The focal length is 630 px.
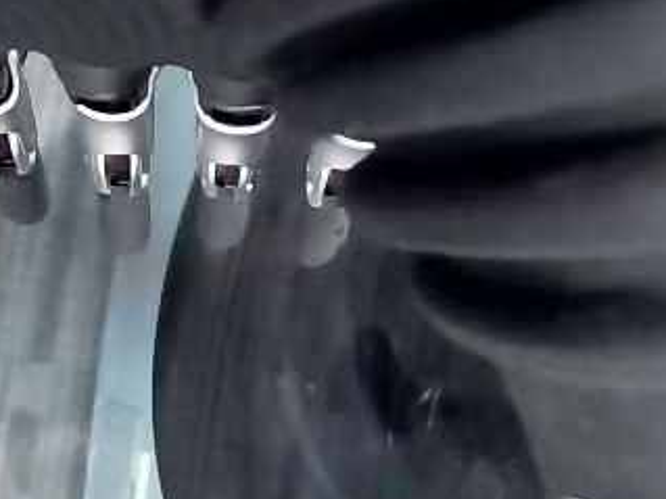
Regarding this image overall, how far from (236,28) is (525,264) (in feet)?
0.141

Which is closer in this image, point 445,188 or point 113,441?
point 445,188

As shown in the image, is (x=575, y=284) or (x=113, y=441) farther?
(x=113, y=441)

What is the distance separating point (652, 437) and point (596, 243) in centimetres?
6.2

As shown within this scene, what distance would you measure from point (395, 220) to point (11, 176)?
12.3 cm

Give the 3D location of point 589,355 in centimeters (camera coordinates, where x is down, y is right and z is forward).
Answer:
(1.3, 3.0, 7.7)

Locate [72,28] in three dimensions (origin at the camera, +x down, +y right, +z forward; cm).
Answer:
(-2.8, -3.3, 7.9)

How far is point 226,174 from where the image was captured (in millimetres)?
160

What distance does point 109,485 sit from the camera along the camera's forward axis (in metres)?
0.528

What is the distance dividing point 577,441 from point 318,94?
8.5cm

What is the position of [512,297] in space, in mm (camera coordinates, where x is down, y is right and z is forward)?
(6, 23, 83)

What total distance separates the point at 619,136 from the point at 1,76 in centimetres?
11.4

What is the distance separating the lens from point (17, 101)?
0.135 metres

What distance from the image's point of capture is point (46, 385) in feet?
1.984

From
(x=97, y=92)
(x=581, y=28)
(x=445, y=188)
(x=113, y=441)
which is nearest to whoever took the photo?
(x=581, y=28)

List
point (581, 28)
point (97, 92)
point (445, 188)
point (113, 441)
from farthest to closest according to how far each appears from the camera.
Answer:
1. point (113, 441)
2. point (97, 92)
3. point (445, 188)
4. point (581, 28)

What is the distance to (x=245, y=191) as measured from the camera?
17.3 centimetres

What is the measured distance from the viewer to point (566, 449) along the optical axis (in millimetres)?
125

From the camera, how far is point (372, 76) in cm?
6.6

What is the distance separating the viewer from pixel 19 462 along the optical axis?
0.583 meters

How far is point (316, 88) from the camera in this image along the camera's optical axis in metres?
0.074

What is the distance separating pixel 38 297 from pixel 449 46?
63.0 cm

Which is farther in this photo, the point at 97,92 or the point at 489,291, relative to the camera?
the point at 97,92
